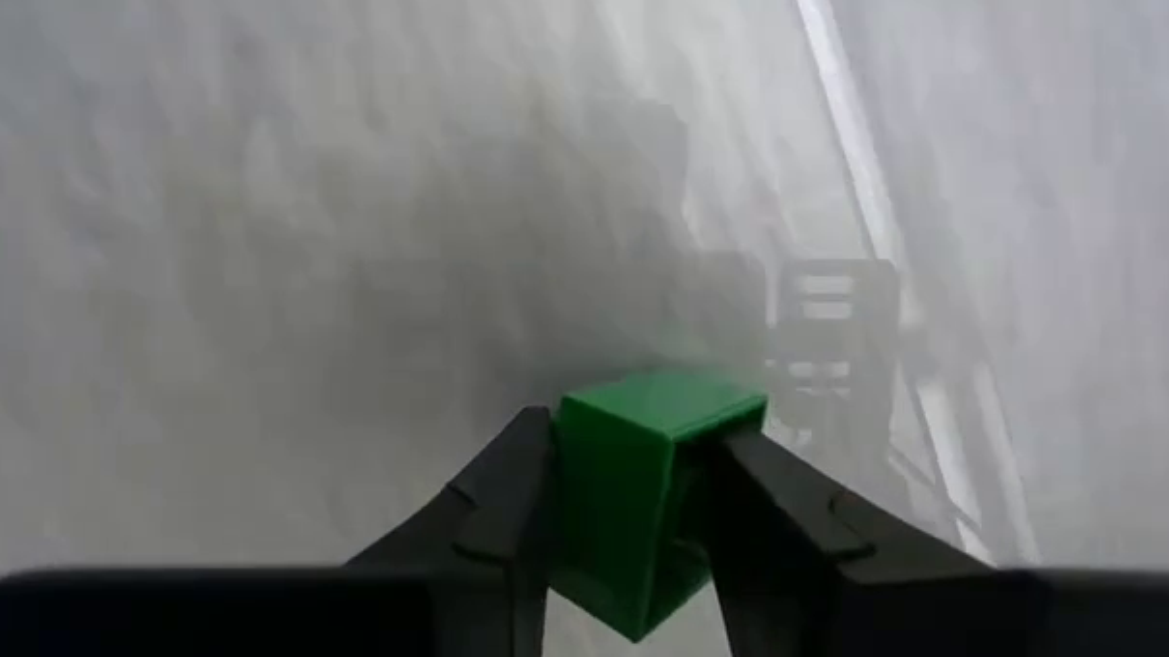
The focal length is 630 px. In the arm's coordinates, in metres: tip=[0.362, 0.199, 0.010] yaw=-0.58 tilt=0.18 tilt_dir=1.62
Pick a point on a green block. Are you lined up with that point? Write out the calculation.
Green block: pixel (630, 571)
Where the gripper would land: (625, 433)
Error right in the image ≈ 0.001 m
Error up in the image ≈ -0.015 m
Image right, in the arm's axes = (cos(yaw), sin(yaw)) = (cos(-0.58), sin(-0.58)) = (0.836, -0.548)
Image up, in the arm's axes = (-sin(yaw), cos(yaw)) = (0.548, 0.836)
Move = error right × image right + error up × image up = 0.001 × (0.836, -0.548) + (-0.015) × (0.548, 0.836) = (-0.007, -0.013) m
New position = tip + move = (0.362, 0.199) + (-0.007, -0.013) = (0.355, 0.186) m
Length of the move = √((-0.007)² + (-0.013)²) = 0.015 m
Lined up (within 0.02 m)? 0.015 < 0.02, so yes
